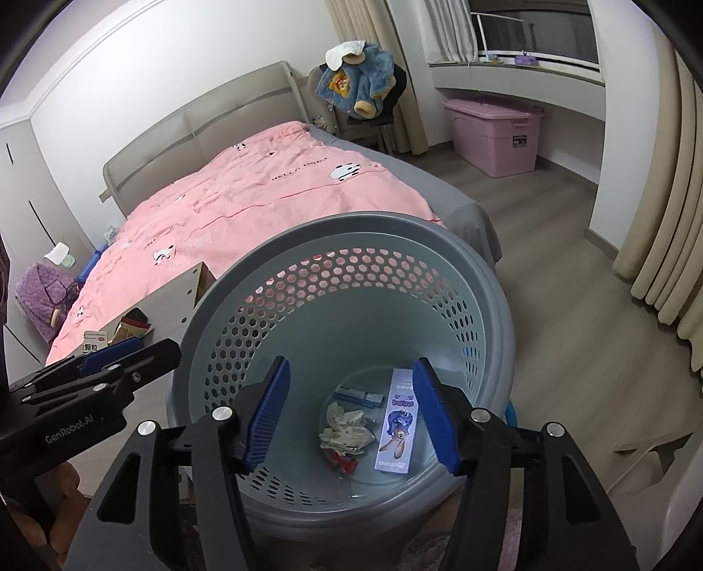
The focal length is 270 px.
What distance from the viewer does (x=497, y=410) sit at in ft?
0.347

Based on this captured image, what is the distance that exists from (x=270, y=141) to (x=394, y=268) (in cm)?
157.3

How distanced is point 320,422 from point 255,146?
1.669 m

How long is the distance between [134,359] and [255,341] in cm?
18.4

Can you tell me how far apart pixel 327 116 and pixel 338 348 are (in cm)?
158.4

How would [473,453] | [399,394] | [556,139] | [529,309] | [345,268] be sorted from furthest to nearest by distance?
1. [556,139]
2. [529,309]
3. [399,394]
4. [345,268]
5. [473,453]

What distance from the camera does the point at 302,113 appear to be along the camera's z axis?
1.848 metres

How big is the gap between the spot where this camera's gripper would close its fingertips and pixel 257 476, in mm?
140

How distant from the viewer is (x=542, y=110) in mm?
1146

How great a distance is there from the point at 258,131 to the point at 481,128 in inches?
65.71

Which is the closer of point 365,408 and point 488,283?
point 488,283

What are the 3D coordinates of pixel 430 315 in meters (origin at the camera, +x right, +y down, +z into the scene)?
(0.079, 0.021, 0.264)

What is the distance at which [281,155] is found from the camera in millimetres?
1051

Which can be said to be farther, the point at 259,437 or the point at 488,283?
the point at 488,283

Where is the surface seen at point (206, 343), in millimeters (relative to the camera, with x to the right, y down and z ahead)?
(-139, 47, 228)

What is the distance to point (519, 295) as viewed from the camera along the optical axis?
867 millimetres

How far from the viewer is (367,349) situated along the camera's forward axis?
0.377m

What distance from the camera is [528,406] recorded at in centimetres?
60.0

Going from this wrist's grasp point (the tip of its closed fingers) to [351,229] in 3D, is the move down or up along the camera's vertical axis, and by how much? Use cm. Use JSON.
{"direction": "up", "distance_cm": 10.0}

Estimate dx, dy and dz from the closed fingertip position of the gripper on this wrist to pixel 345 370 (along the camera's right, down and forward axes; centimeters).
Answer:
(-1.2, 8.1, 27.6)

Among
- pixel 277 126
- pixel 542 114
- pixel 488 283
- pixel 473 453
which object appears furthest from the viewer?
pixel 277 126

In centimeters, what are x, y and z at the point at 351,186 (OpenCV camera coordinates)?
(-0.2, -24.4, 57.7)

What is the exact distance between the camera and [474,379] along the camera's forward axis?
0.169 m

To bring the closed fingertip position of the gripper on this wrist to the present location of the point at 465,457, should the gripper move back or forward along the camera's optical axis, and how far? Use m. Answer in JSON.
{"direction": "back", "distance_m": 0.069}

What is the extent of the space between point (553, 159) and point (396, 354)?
6.538 feet

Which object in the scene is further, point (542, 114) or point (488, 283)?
point (542, 114)

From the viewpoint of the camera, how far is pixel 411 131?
5.759 feet
